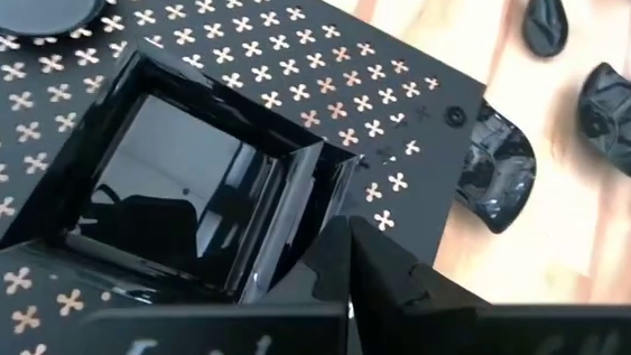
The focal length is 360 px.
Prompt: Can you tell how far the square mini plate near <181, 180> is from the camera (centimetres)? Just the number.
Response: 12.9

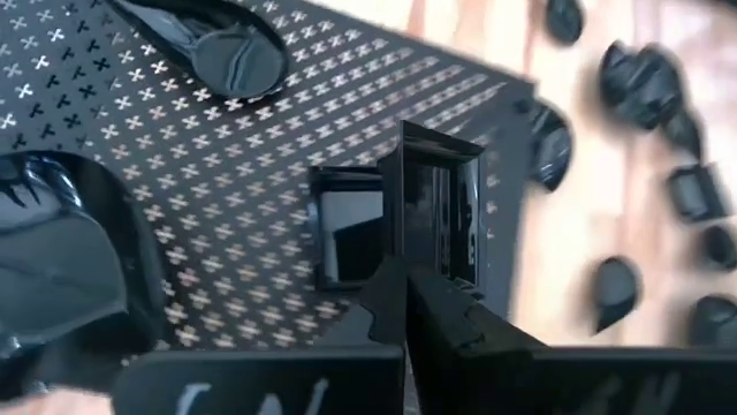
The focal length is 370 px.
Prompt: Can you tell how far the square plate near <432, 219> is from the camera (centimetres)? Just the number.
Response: 13.4

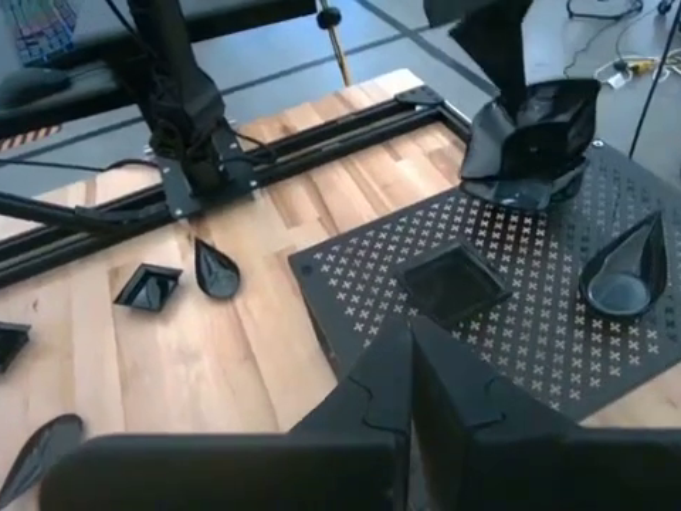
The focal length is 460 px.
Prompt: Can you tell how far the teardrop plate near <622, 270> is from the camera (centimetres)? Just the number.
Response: 31.0

